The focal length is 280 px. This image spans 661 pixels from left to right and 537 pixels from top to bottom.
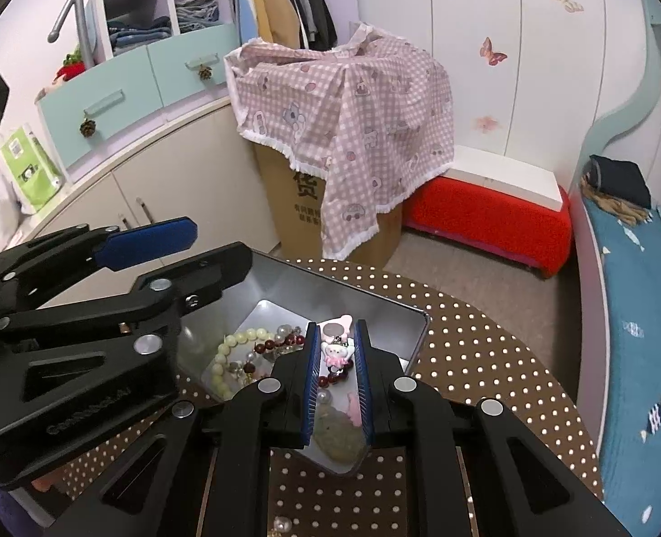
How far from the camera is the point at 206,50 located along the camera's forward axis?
2.256ft

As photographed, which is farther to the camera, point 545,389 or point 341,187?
point 341,187

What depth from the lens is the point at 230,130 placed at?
837 mm

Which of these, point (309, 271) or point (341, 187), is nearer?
point (309, 271)

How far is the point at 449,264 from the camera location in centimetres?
119.3

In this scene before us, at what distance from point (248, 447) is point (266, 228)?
1.191 meters

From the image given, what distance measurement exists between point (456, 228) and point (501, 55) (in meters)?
0.845

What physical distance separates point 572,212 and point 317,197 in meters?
1.130

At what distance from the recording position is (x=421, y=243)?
1304 mm

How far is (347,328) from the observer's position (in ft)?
0.422

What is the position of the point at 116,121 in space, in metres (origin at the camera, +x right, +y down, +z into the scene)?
(-0.639, -0.436, 0.566)

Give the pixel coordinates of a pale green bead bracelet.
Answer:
(238, 342)

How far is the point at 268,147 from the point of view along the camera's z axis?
0.903 meters

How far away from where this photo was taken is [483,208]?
100.5cm

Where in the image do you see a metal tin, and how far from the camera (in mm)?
(403, 322), 159 mm

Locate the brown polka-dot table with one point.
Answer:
(498, 372)

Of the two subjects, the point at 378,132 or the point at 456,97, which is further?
the point at 456,97

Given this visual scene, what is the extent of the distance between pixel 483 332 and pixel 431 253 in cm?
111.4

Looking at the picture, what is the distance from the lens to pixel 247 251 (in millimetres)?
121

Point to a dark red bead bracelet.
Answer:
(276, 342)

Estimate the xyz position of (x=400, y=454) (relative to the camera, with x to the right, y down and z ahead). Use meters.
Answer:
(0.044, 0.119, 0.147)
